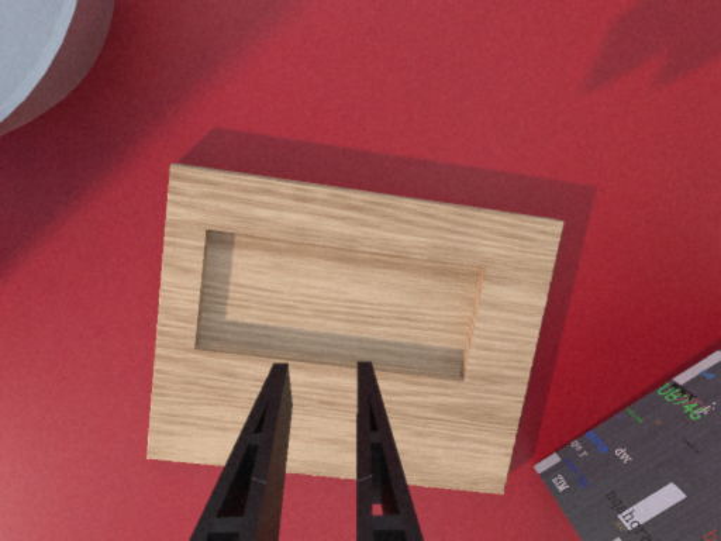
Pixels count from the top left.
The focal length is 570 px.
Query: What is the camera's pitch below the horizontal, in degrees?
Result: 77
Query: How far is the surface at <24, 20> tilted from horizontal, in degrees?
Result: 0
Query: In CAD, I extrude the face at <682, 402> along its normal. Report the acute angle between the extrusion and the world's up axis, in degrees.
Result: 90
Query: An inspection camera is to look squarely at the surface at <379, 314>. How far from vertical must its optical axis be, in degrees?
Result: 0
